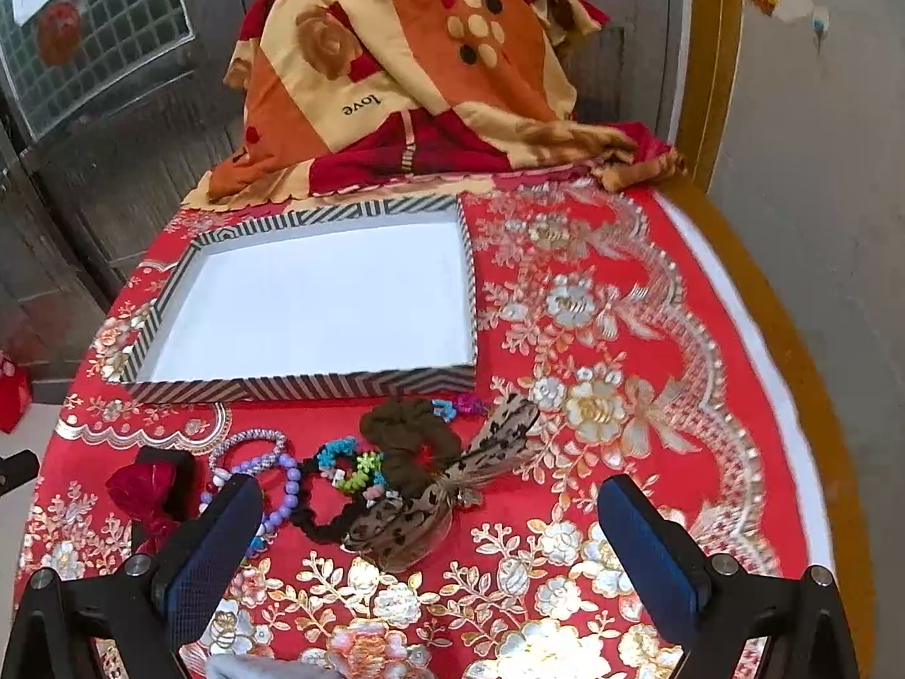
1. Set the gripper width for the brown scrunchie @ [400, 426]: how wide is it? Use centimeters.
Close to 4.8cm.
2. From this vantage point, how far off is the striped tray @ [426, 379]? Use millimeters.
Close to 285mm.
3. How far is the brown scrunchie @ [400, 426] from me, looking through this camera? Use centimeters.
26.1cm, roughly.
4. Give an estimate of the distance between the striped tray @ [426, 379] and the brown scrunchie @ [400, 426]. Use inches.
roughly 1.7in
